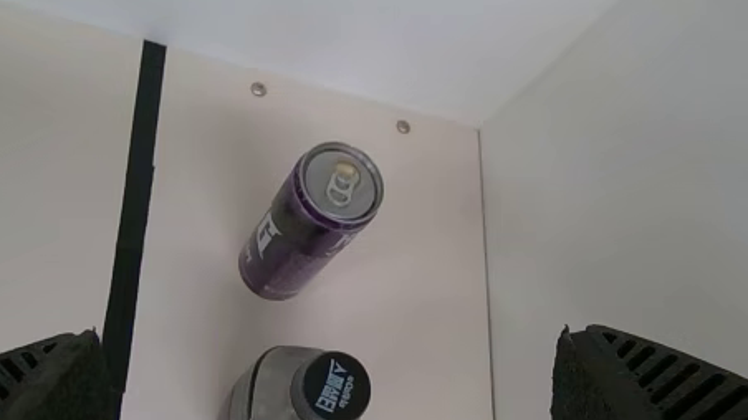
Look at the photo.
(1) Find the distance between the black-and-purple drink can and the camera.
1: 15.3 inches 2: 36.8 inches 3: 23.8 inches 4: 9.9 inches
Solution: 1
(2) the black-and-purple drink can how wide
1: 1.3 inches 2: 0.8 inches 3: 2.1 inches
Solution: 3
